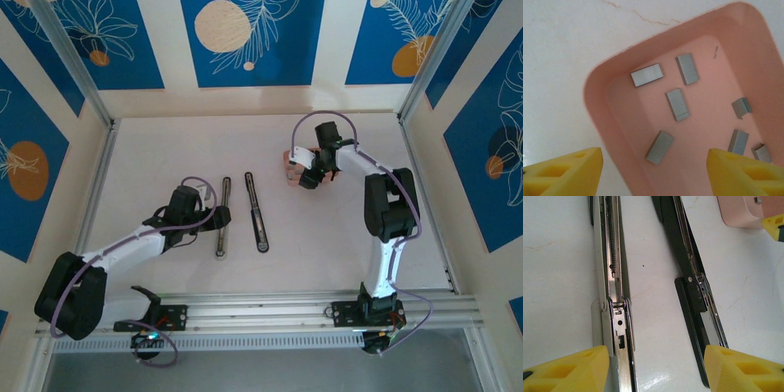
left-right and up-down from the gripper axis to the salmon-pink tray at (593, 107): Left 3.8 cm, up 2.3 cm
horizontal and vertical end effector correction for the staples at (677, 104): Right 2.0 cm, up 0.4 cm
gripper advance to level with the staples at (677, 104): 5.4 cm
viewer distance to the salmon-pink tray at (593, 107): 9.9 cm
